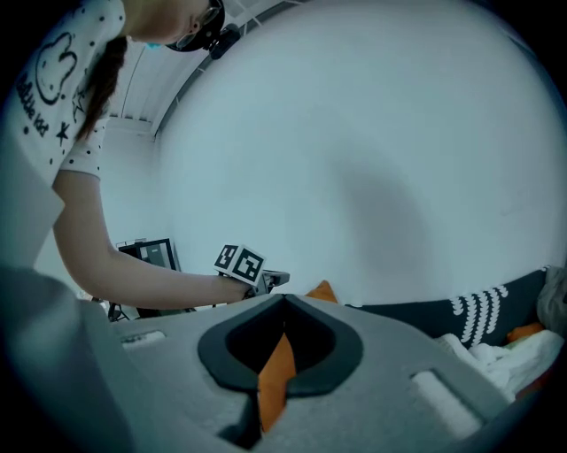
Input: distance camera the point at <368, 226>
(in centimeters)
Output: Approximately 40.4 centimeters.
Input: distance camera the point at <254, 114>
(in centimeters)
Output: Approximately 55.1 centimeters.
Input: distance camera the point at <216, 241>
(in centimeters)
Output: Approximately 79.9 centimeters.
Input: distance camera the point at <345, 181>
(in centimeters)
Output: Approximately 42.0 centimeters.
